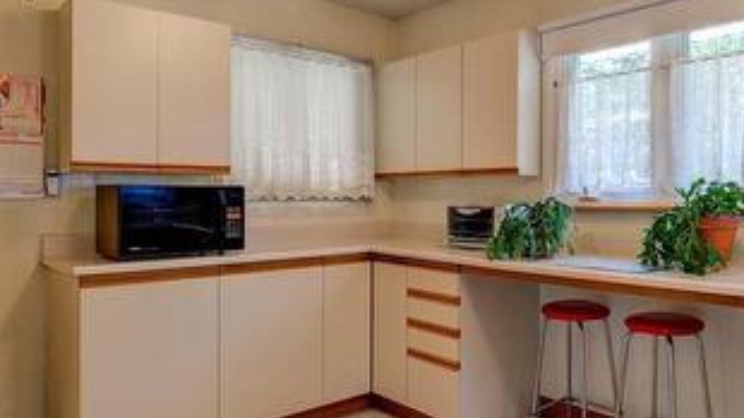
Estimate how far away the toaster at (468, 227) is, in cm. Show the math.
Endpoints: (446, 227), (495, 227)
Real size ≈ 27.9 cm
Size in the image = 495 - 446 = 49 px
Focal length ≈ 610 px
Depth = focal length × real size / size in the image = 610 × 27.9 / 49 = 347.3 cm
